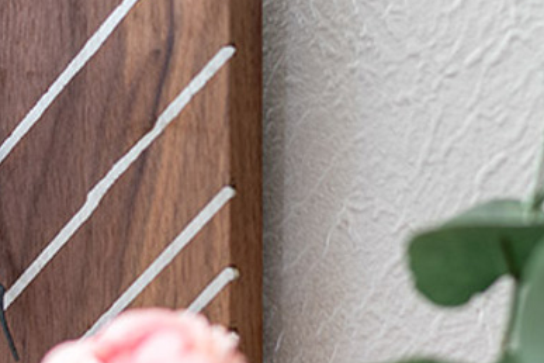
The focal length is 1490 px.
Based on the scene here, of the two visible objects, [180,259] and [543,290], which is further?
[180,259]

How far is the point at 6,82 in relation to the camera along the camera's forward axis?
2.30 ft

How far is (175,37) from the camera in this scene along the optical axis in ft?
2.16

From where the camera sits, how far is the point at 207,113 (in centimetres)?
66

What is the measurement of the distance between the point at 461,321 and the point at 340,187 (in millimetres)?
81

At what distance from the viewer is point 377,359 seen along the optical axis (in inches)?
27.3

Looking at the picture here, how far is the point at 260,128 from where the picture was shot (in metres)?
0.68

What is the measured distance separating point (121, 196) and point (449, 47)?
16 cm

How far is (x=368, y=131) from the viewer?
2.22ft

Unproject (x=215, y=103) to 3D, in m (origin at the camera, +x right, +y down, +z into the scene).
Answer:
(-0.02, -0.03, 0.66)

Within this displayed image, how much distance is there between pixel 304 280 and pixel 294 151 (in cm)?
6

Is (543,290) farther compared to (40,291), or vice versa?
(40,291)

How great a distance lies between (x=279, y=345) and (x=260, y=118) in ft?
0.36

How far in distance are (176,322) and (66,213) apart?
0.31 meters

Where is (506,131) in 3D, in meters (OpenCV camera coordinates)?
(0.10, -0.02, 0.65)

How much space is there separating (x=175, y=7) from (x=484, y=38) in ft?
0.45

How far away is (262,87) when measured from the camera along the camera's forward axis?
686 millimetres

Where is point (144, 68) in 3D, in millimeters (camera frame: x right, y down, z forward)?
(-57, -51, 668)

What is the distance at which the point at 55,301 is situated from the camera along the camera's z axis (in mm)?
706

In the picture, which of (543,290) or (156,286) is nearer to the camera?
(543,290)

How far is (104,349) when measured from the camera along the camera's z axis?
1.30ft
